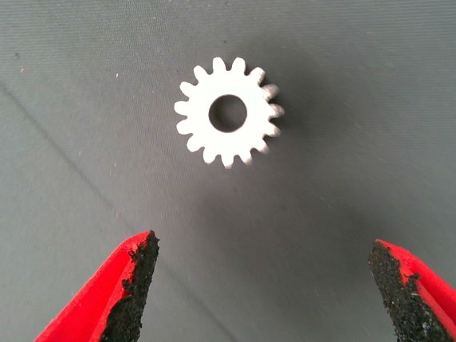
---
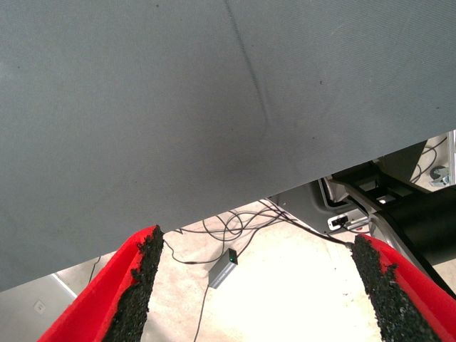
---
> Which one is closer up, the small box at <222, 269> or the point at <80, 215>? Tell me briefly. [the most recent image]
It looks like the point at <80, 215> is nearer.
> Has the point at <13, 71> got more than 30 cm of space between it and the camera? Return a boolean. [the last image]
false
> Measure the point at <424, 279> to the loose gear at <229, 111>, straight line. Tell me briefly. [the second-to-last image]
Close to 9.6 cm.
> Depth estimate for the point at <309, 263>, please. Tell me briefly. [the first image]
15.8 cm.
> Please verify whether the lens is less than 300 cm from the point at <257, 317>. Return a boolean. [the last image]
true
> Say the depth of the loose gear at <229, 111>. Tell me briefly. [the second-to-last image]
Roughly 13.9 cm.
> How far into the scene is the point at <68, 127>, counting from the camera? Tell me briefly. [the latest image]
Depth: 21.0 cm.
